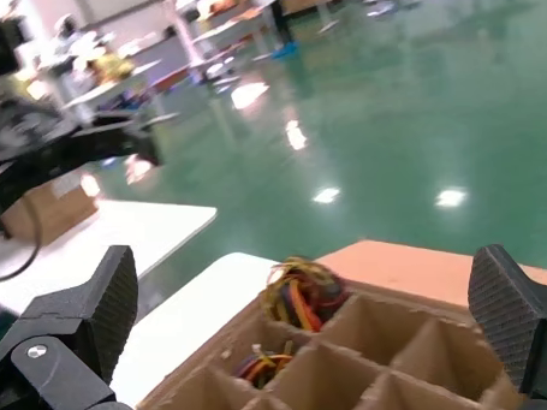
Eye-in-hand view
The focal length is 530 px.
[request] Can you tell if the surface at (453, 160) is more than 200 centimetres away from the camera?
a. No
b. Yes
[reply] b
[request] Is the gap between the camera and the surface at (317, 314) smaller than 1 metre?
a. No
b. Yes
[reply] b
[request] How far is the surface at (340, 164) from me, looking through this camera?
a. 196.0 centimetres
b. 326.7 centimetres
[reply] b
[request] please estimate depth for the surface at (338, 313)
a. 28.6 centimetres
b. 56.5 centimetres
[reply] b
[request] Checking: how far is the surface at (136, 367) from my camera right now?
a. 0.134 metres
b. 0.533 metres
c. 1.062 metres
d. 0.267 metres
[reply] c
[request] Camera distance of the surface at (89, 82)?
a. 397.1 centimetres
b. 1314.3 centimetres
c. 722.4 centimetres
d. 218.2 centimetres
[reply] c
